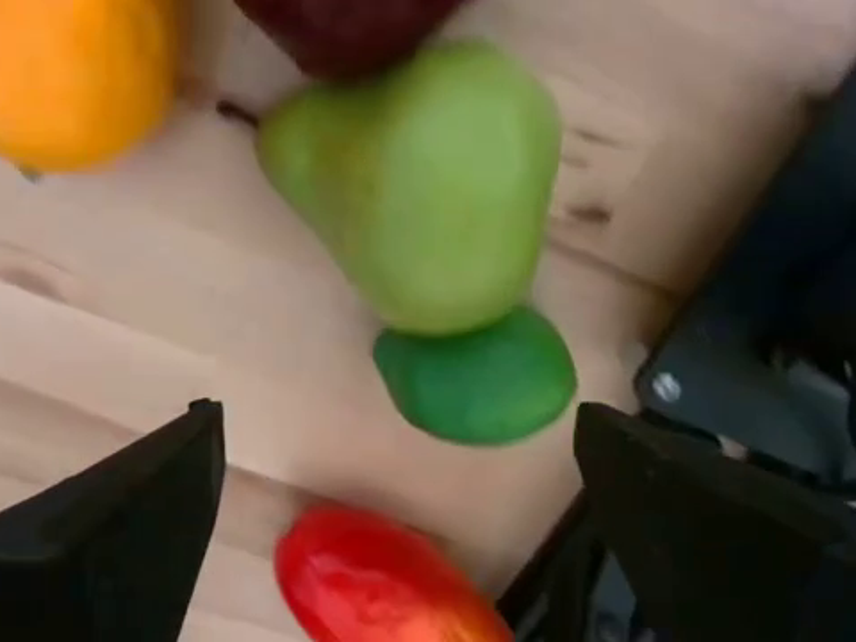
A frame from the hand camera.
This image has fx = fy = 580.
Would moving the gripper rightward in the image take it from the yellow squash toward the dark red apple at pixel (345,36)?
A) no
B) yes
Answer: B
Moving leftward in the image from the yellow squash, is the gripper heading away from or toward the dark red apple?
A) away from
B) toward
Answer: A
